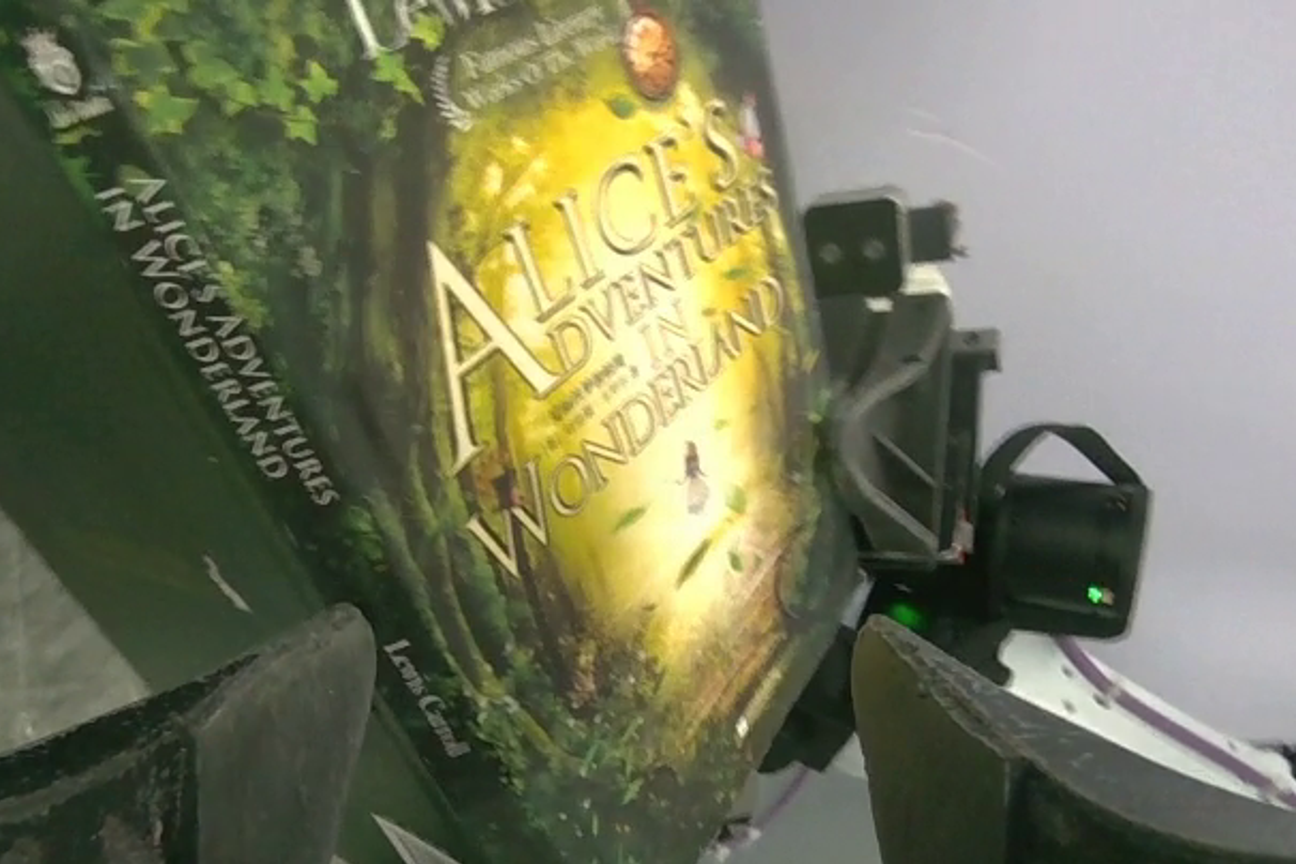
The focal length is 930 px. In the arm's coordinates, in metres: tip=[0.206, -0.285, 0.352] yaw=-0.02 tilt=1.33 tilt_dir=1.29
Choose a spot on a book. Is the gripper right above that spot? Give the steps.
Book: pixel (319, 279)
Going straight down, the gripper lands at: (494, 651)
Offset right in the image ~ -0.052 m
Offset up in the image ~ 0.045 m
Image right, in the arm's axes = (cos(yaw), sin(yaw)) = (cos(-0.02), sin(-0.02)) = (1.000, -0.020)
Image up, in the arm's axes = (-sin(yaw), cos(yaw)) = (0.020, 1.000)
Move = offset right * image right + offset up * image up = -0.052 * (1.000, -0.020) + 0.045 * (0.020, 1.000) = (-0.051, 0.046) m
New position = tip + move = (0.206, -0.285) + (-0.051, 0.046) = (0.155, -0.239) m
Distance to move = sqrt((-0.051)**2 + 0.046**2) = 0.069 m
Lined up (within 0.02 m)? 0.069 >= 0.02, so no
